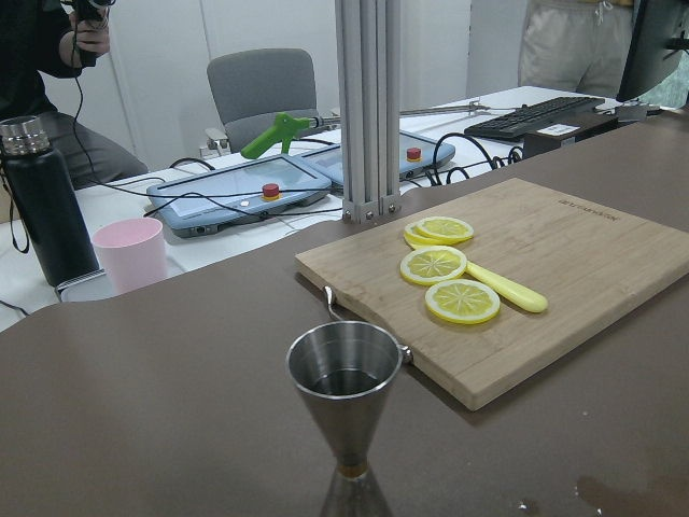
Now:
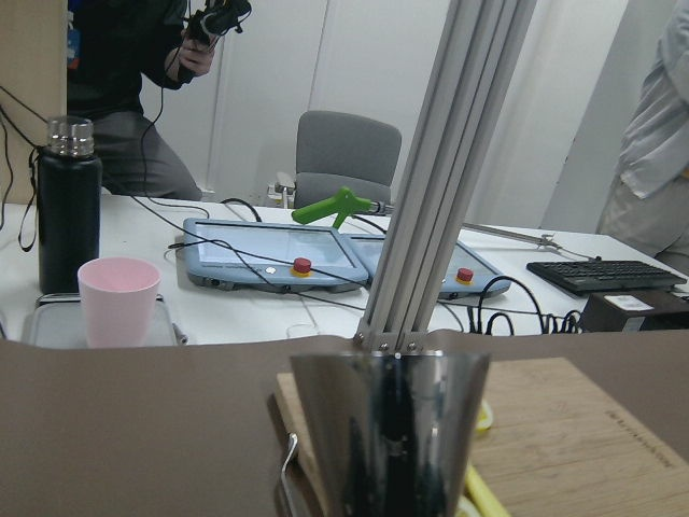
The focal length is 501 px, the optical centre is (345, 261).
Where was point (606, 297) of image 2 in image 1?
[539, 131]
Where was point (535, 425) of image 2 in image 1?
[507, 226]
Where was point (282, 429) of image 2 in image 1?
[315, 289]
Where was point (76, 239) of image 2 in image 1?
[66, 227]
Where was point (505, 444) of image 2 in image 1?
[488, 243]
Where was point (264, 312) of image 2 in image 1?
[254, 239]
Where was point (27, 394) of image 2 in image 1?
[105, 330]
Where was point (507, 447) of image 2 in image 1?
[490, 244]
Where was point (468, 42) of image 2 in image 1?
out of view
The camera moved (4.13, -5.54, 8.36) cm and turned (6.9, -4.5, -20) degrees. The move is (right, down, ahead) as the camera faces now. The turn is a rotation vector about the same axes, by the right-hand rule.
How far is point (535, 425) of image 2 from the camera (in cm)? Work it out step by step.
Match in image 1: (507, 226)
Lens distortion: small
Without the rotation = (507, 226) rotated by (-6.9, 4.5, 20) degrees = (544, 352)
Disparity in y = 352 - 425 = -73 px
Pixels from centre = 352 - 261 = 91 px
Depth = (focal length * move down - pixels from centre * move ahead) / disparity = (501 * (-5.54) - 91 * 8.36) / (-73) = (-2775.54 - 760.76) / (-73) = -3536.3 / (-73) = 48.4 cm
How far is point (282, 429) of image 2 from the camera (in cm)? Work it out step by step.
Match in image 1: (315, 289)
Lens distortion: small
Without the rotation = (315, 289) rotated by (-6.9, 4.5, 20) degrees = (335, 344)
Disparity in y = 344 - 429 = -85 px
Pixels from centre = 344 - 261 = 83 px
Depth = (focal length * move down - pixels from centre * move ahead) / disparity = (501 * (-5.54) - 83 * 8.36) / (-85) = (-2775.54 - 693.88) / (-85) = -3469.42 / (-85) = 40.8 cm
